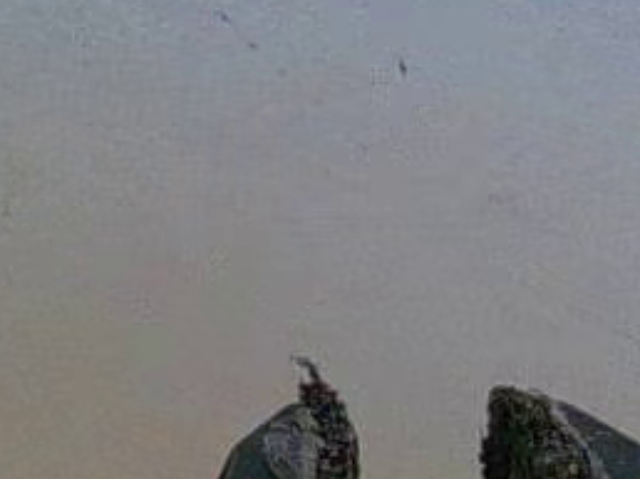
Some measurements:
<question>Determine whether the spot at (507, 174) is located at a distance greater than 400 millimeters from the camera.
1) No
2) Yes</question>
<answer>1</answer>
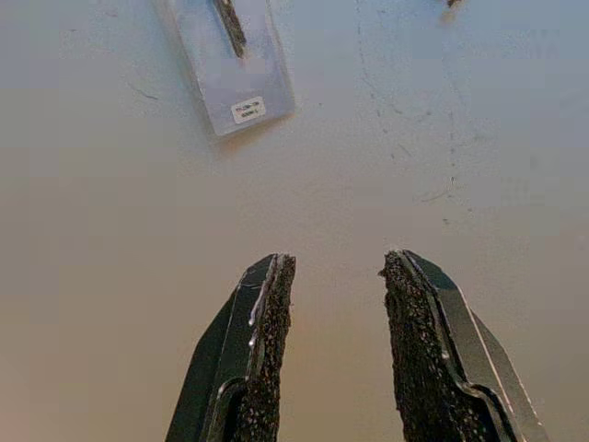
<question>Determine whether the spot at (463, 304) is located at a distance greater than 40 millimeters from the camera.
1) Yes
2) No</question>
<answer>1</answer>
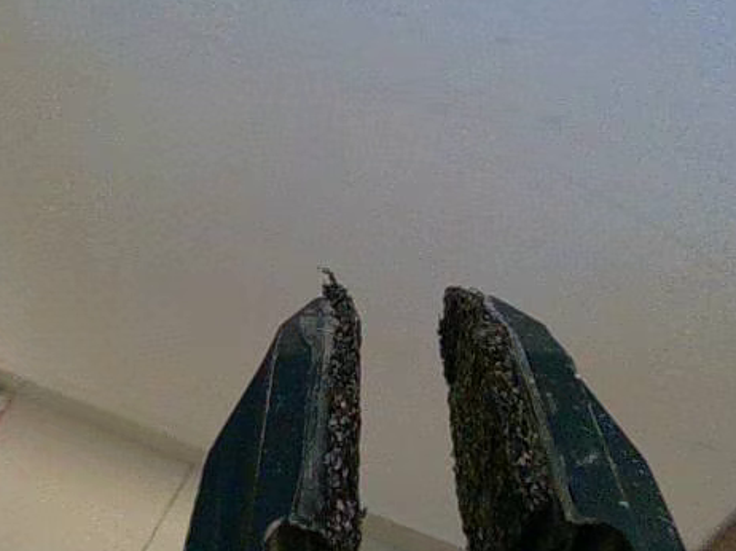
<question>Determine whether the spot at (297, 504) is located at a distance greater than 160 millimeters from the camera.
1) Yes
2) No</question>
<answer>2</answer>
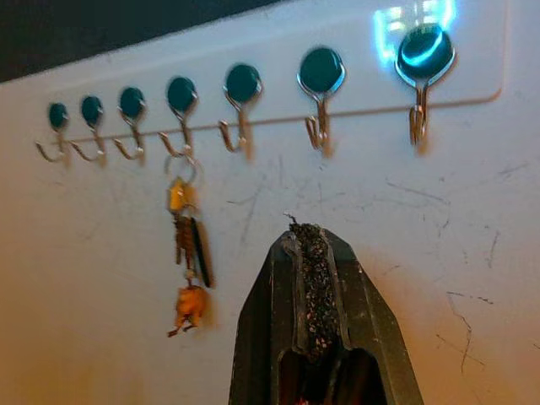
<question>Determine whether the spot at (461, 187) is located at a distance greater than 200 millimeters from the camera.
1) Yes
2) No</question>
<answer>2</answer>
